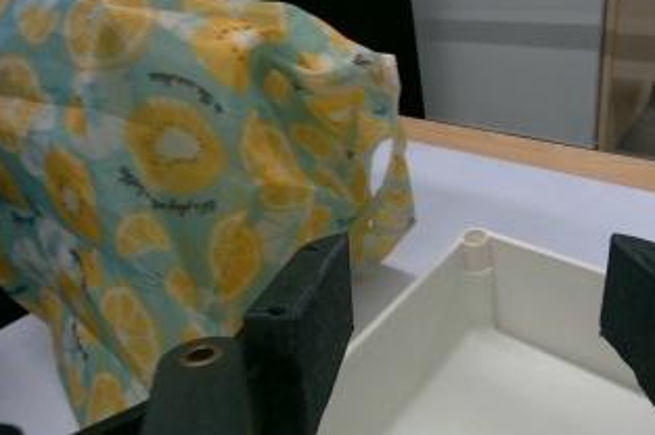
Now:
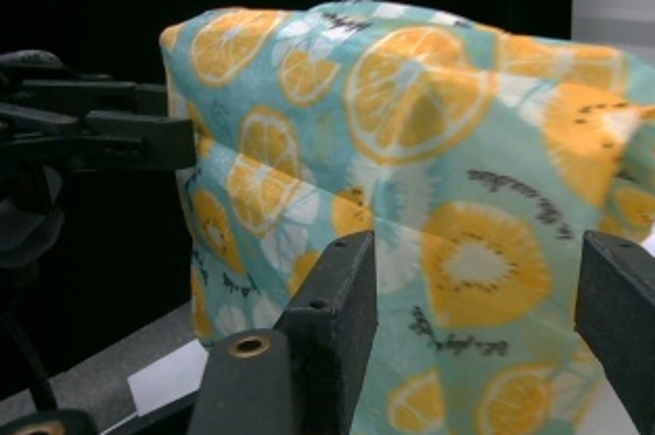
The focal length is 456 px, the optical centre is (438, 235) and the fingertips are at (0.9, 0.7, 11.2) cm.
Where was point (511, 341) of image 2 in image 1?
[216, 199]
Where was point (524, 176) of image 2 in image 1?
[184, 73]
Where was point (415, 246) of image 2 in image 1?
[119, 128]
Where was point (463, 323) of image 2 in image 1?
[180, 190]
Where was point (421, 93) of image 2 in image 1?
[105, 22]
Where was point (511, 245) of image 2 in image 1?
[191, 124]
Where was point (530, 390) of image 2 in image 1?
[236, 232]
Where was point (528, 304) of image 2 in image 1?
[217, 167]
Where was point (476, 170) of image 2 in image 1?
[153, 73]
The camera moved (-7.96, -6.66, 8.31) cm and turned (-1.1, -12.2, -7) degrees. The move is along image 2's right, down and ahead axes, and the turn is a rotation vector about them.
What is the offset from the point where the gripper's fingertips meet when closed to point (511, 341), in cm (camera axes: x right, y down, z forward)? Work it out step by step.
Same point in image 1: (216, 199)
Lens distortion: small
Without the rotation = (216, 199) rotated by (1.1, 12.2, 7) degrees = (332, 174)
Shift in x = 332 - 511 = -179 px
Pixels from centre = 332 - 438 = -106 px
Depth = (focal length × move right - pixels from centre × move ahead) / shift = (456 × (-7.96) - (-106) × 8.31) / (-179) = (-3629.76 - (-880.86)) / (-179) = -2748.9 / (-179) = 15.4 cm
Right of the camera = (x - centre x) × depth / focal length = (511 - 438) × 15.4 / 456 = 2.5 cm
Down from the camera = (y - centre y) × depth / focal length = (341 - 235) × 15.4 / 456 = 3.6 cm
Offset = (right, down, depth) - fingertips = (2.5, 3.6, 15.4) - (0.9, 0.7, 11.2) = (1.6, 2.9, 4.2) cm
Would closing now pinch that exact spot? no
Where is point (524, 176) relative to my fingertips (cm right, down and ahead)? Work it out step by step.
Same point in image 1: (184, 73)
Lens distortion: small
Without the rotation = (184, 73) rotated by (1.1, 12.2, 7) degrees = (317, 55)
Shift in x = 317 - 524 = -207 px
Pixels from centre = 317 - 438 = -121 px
Depth = (focal length × move right - pixels from centre × move ahead) / shift = (456 × (-7.96) - (-121) × 8.31) / (-207) = (-3629.76 - (-1005.51)) / (-207) = -2624.25 / (-207) = 12.7 cm
Right of the camera = (x - centre x) × depth / focal length = (524 - 438) × 12.7 / 456 = 2.4 cm
Down from the camera = (y - centre y) × depth / focal length = (176 - 235) × 12.7 / 456 = -1.6 cm
Offset = (right, down, depth) - fingertips = (2.4, -1.6, 12.7) - (0.9, 0.7, 11.2) = (1.5, -2.3, 1.5) cm
Would closing now pinch that exact spot? no
